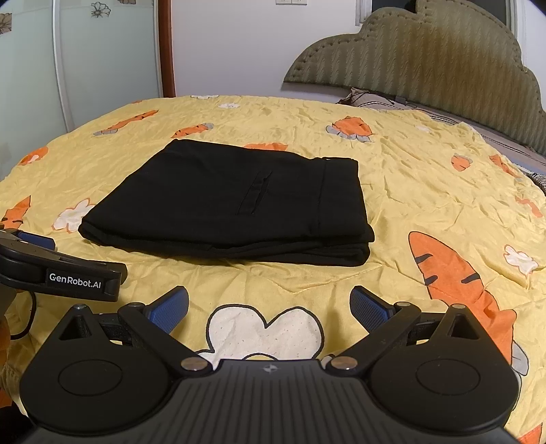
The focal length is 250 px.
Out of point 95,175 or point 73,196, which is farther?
point 95,175

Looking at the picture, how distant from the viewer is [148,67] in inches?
45.75

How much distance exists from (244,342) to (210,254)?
0.257 ft

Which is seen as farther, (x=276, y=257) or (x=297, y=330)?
(x=276, y=257)

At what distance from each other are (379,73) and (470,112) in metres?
0.62

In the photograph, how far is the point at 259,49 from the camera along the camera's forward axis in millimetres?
1179

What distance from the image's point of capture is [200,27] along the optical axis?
1120 mm

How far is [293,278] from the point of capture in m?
0.20

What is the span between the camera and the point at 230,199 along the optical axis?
0.802 ft

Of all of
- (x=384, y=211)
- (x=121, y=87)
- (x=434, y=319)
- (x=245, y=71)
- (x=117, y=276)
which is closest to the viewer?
(x=434, y=319)

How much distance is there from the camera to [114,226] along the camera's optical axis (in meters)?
0.21

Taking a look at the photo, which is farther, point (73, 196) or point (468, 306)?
point (73, 196)

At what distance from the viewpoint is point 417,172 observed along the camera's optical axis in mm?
353

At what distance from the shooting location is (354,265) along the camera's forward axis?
0.21m

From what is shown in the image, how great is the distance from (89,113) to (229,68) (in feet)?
2.75

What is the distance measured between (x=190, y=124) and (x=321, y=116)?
309mm

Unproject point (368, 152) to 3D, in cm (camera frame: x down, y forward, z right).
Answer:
(-13.3, 40.6, 16.9)

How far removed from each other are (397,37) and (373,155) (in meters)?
1.14

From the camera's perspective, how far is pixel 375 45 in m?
1.00

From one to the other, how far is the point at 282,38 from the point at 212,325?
4.807 ft

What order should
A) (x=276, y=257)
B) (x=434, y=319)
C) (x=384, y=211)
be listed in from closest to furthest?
(x=434, y=319)
(x=276, y=257)
(x=384, y=211)

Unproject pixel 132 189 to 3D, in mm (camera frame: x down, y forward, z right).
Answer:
(-45, 260, -160)

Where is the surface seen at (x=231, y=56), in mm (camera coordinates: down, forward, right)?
(-1003, 1225, -232)
